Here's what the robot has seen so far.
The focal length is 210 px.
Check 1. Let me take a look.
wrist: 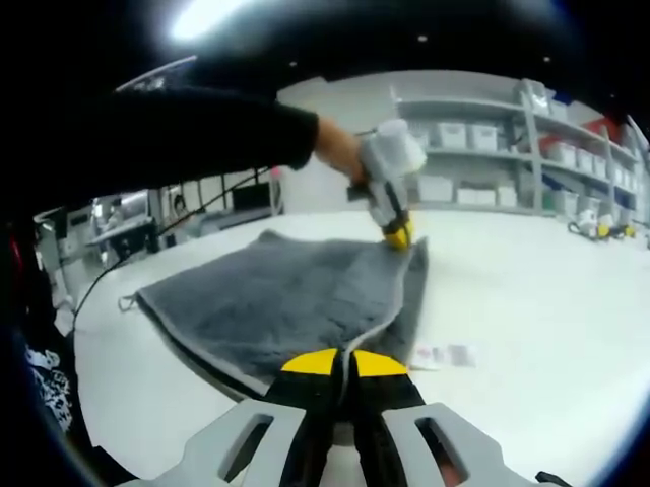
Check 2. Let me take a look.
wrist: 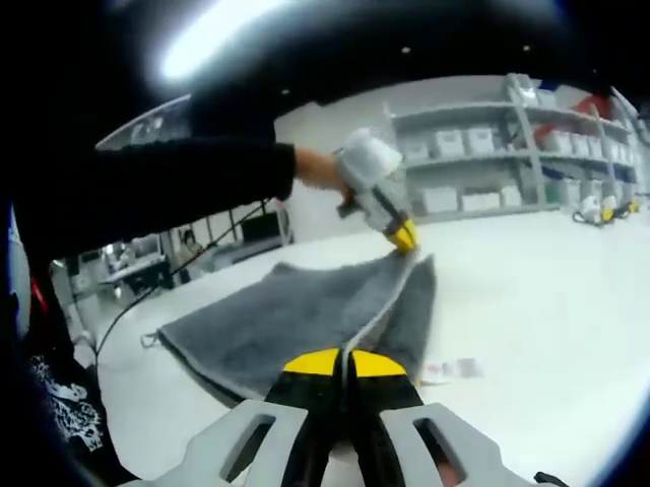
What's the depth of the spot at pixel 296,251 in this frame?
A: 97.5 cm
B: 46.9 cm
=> A: 97.5 cm
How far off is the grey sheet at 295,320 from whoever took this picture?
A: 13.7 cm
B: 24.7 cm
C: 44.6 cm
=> B: 24.7 cm
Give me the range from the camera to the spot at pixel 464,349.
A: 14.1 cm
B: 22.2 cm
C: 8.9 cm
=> A: 14.1 cm
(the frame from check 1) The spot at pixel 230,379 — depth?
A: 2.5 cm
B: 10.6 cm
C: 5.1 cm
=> B: 10.6 cm
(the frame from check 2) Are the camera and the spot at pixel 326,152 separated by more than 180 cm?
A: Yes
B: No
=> A: Yes
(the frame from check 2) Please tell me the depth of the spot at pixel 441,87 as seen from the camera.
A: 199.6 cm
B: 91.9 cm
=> A: 199.6 cm
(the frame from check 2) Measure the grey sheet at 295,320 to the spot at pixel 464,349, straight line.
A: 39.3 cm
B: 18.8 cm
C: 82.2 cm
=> B: 18.8 cm
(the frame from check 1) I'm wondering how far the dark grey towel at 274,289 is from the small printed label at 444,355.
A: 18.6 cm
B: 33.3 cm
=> A: 18.6 cm
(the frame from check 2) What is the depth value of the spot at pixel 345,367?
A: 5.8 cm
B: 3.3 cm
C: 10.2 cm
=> C: 10.2 cm
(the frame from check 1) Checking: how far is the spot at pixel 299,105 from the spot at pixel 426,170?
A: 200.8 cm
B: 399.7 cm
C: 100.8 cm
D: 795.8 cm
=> A: 200.8 cm
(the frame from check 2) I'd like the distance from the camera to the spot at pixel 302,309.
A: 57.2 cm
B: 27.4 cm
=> B: 27.4 cm
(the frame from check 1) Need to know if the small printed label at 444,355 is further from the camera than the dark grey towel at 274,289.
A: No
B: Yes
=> A: No
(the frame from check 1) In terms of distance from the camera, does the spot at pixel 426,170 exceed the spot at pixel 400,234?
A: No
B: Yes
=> B: Yes
